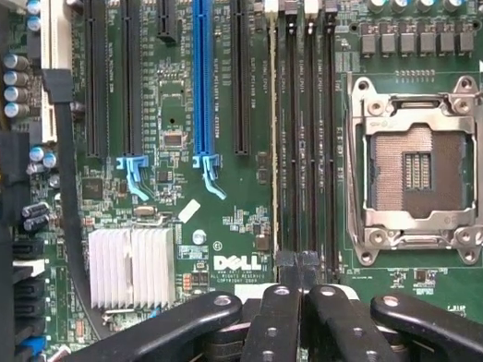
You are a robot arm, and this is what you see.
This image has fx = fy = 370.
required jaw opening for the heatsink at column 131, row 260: 5 centimetres
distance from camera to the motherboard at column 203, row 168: 20 centimetres
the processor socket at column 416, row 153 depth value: 20 centimetres
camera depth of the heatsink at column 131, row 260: 20 centimetres
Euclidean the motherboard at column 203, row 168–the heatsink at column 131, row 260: 6 centimetres
